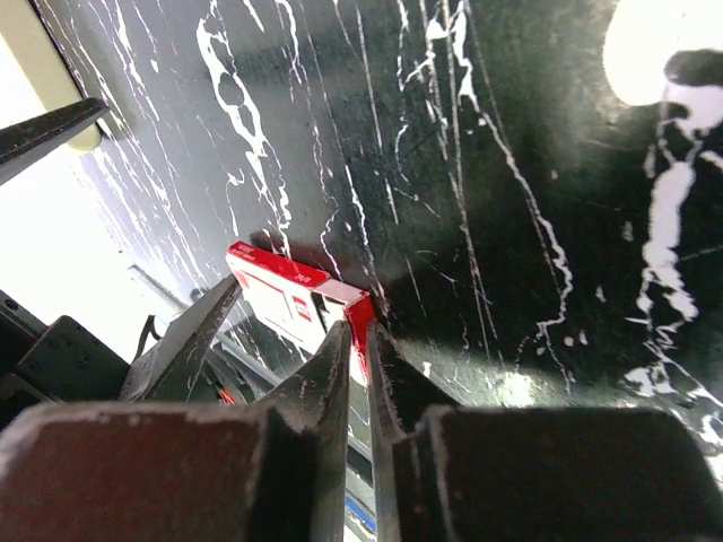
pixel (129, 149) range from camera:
0.286 meters
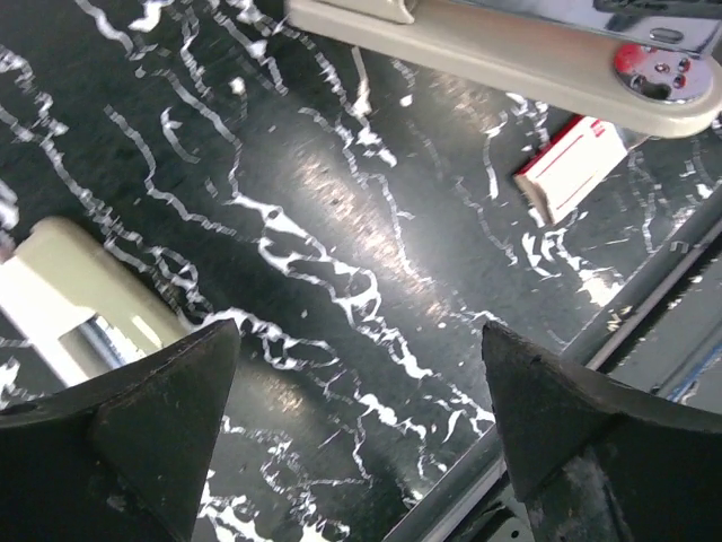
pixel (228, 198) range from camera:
0.226 meters
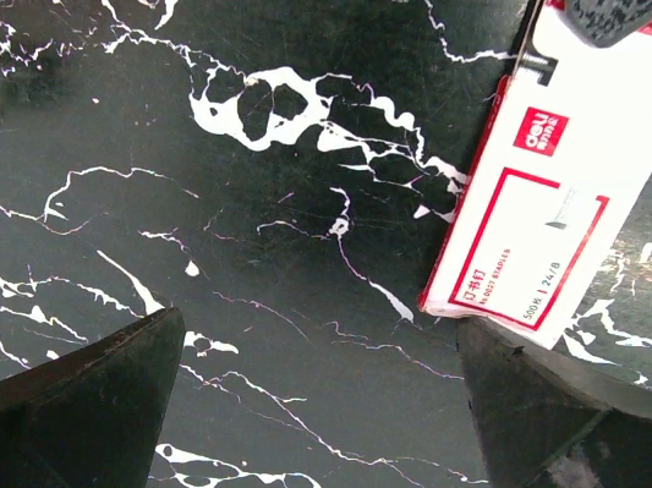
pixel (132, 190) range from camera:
0.164 meters
